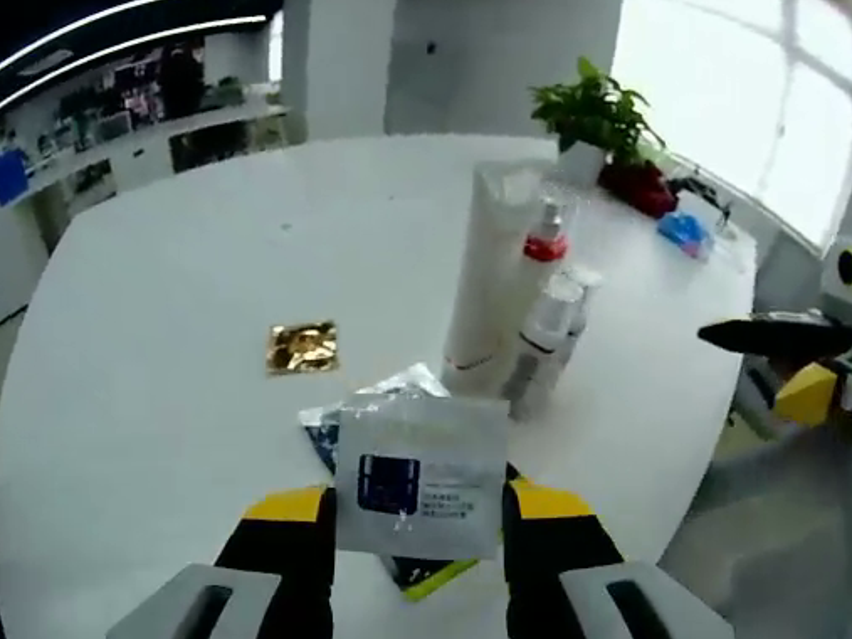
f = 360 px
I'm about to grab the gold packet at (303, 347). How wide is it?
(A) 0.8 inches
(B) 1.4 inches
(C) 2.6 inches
(C) 2.6 inches
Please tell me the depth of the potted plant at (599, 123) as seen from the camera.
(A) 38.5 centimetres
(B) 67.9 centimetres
(B) 67.9 centimetres
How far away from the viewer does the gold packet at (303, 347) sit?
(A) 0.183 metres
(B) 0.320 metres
(B) 0.320 metres
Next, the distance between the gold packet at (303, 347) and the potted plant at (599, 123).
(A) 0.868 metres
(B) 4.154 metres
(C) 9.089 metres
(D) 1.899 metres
(A) 0.868 metres
